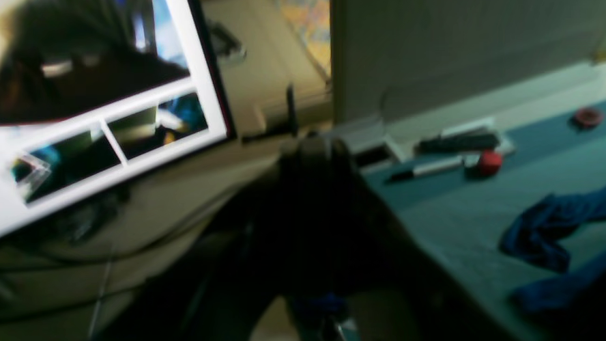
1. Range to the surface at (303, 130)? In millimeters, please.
832 millimeters, roughly.
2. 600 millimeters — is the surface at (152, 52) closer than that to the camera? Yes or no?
yes
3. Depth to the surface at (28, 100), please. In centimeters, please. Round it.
Estimated at 38 centimeters.
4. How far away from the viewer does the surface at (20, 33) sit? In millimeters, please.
The depth is 348 millimeters.
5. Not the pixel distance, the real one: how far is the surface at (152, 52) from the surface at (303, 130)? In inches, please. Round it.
roughly 18 inches
